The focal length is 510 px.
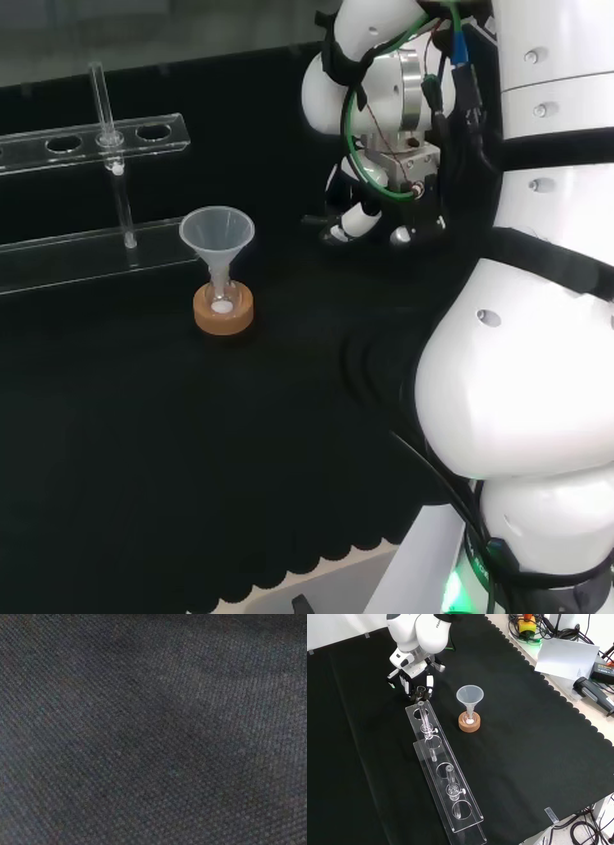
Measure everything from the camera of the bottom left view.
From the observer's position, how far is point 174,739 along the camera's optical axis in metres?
0.091

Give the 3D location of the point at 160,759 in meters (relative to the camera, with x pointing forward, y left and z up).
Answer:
(0.089, -0.001, -0.005)

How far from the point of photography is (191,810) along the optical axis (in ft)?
0.272

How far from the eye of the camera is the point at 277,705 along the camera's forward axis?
94 mm

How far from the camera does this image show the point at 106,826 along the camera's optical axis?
8.3 centimetres

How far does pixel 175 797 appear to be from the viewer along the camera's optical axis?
3.33 inches

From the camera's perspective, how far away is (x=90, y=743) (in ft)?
0.302

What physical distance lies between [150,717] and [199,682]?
0.040 feet

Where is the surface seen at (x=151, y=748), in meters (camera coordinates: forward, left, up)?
(0.090, 0.000, -0.003)

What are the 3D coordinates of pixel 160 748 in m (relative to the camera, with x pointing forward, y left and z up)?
(0.090, -0.001, -0.003)

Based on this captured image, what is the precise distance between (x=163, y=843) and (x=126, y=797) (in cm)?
1.0

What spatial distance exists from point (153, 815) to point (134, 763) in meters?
0.011

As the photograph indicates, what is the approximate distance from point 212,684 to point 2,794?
43 mm

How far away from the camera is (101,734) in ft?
0.305

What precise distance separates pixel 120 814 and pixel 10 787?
0.065ft

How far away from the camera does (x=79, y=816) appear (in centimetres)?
8.4

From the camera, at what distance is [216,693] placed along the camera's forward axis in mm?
97
